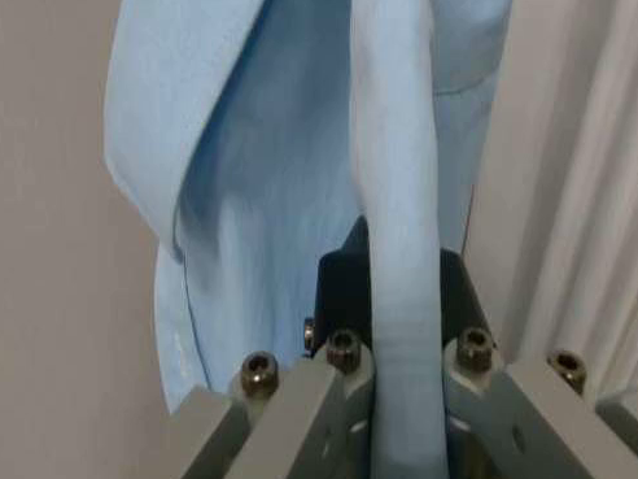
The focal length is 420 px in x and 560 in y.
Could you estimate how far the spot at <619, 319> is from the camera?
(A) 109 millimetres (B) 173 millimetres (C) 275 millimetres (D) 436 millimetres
(D)
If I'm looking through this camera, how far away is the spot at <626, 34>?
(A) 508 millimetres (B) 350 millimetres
(B)
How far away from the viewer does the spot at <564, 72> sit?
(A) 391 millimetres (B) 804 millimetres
(A)
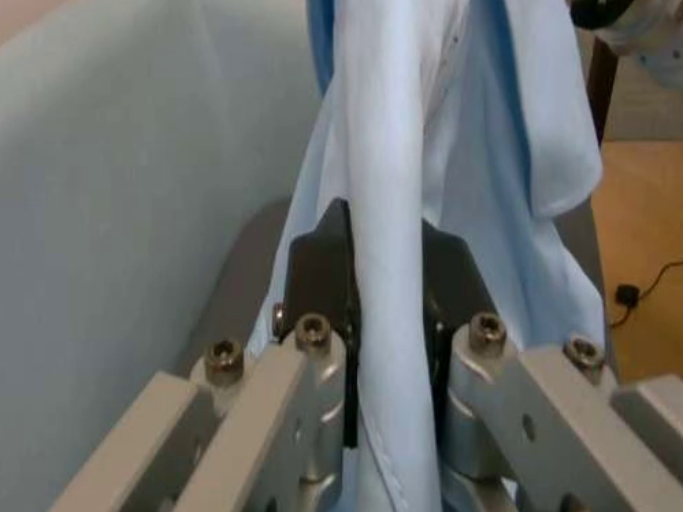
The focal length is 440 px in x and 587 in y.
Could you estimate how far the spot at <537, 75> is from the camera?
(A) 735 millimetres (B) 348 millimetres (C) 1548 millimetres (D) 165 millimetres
(D)
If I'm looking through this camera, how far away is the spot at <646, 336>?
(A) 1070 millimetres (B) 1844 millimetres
(A)
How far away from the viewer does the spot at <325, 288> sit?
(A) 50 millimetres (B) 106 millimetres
(B)
